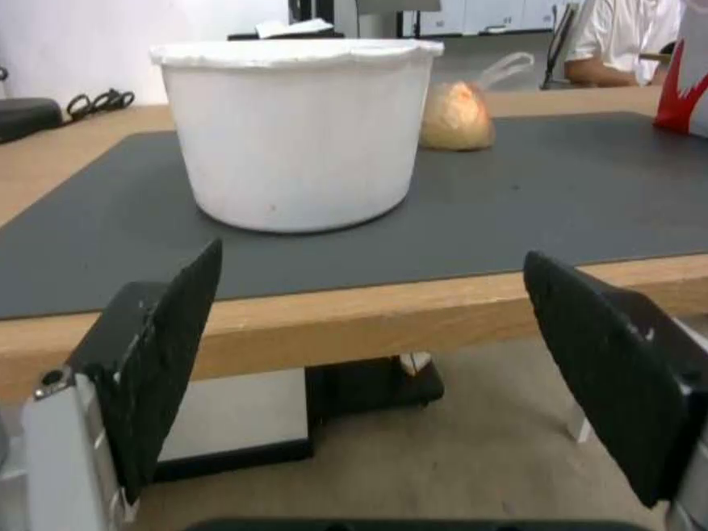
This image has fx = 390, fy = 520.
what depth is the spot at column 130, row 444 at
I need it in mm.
80 mm
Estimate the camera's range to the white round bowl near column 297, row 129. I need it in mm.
256 mm
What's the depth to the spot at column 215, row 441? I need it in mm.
1072 mm
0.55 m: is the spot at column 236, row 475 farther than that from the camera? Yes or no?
Yes
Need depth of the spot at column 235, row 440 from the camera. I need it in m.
1.080 m
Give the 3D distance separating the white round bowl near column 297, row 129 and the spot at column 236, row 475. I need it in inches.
40.0 in
